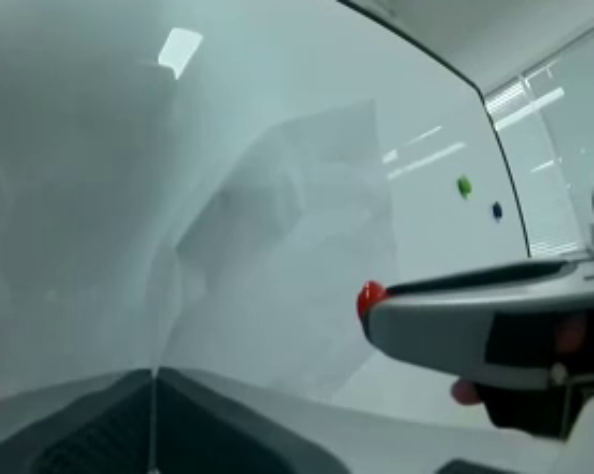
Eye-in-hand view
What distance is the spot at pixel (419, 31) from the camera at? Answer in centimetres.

225.7 cm

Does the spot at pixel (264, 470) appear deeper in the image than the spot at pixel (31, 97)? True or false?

False

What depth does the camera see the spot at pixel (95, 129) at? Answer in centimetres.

18.0 cm

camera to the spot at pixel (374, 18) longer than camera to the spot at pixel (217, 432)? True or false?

True

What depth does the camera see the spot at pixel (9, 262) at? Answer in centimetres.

13.0 cm

